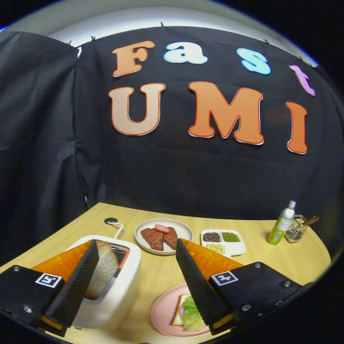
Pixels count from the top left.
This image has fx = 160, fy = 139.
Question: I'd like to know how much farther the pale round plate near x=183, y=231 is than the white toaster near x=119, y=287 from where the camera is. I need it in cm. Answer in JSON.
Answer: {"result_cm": 40.4}

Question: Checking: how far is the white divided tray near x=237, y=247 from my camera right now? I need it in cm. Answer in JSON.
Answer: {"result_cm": 45.6}

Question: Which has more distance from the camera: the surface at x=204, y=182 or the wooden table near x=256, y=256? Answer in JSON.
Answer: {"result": "surface at x=204, y=182"}

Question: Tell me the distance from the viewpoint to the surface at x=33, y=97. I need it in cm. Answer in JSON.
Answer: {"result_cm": 47.7}

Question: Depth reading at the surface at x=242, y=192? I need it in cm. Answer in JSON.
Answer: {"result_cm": 73.1}

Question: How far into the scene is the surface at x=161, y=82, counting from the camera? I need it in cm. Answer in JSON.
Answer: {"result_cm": 68.4}

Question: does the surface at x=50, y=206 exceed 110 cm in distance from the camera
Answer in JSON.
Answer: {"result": false}

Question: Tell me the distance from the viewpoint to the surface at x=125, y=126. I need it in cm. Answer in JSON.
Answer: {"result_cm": 77.6}

